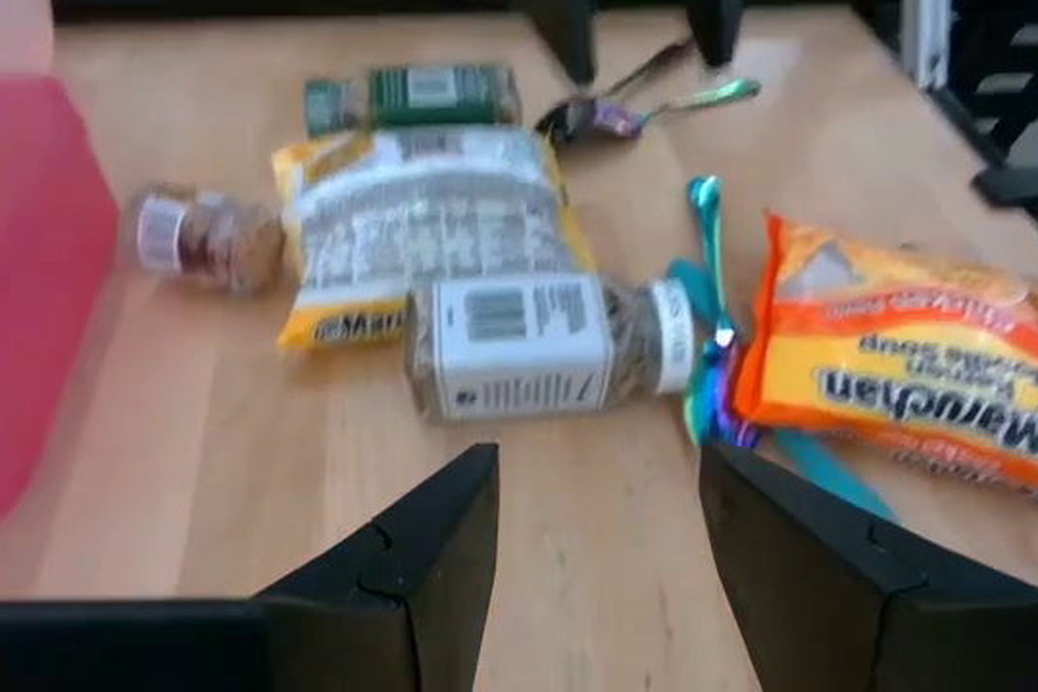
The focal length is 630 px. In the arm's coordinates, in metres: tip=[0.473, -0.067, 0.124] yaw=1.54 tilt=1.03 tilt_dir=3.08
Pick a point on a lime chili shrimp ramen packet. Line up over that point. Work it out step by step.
Lime chili shrimp ramen packet: pixel (923, 354)
Going straight down, the gripper lands at: (549, 644)
Offset right in the image ≈ 0.141 m
Offset up in the image ≈ 0.093 m
Image right, in the arm's axes = (cos(yaw), sin(yaw)) = (cos(1.54), sin(1.54)) = (0.031, 1.000)
Image up, in the arm's axes = (-sin(yaw), cos(yaw)) = (-1.000, 0.031)
Move = offset right × image right + offset up × image up = 0.141 × (0.031, 1.000) + 0.093 × (-1.000, 0.031) = (-0.089, 0.144) m
Target = tip + move = (0.473, -0.067) + (-0.089, 0.144) = (0.384, 0.077) m
Distance to move = √((-0.089)² + 0.144²) = 0.169 m
Lined up already (within 0.02 m)? 0.169 ≥ 0.02, so no
